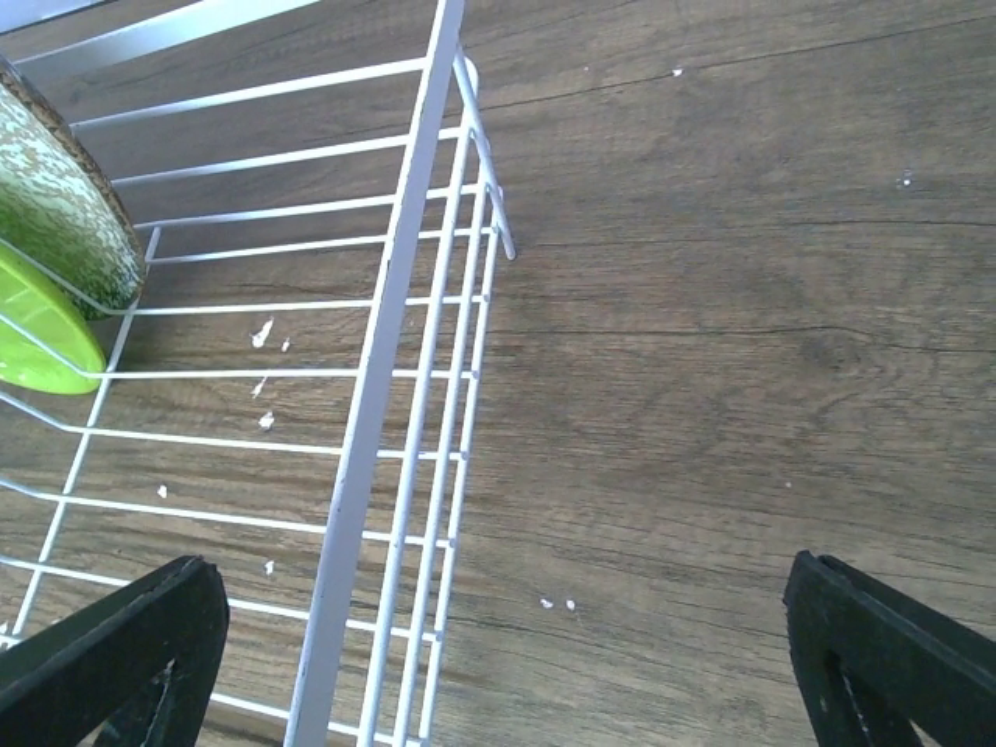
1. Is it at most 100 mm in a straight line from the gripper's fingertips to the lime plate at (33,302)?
no
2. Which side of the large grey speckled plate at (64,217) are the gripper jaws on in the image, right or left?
right
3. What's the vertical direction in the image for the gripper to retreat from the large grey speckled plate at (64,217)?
down
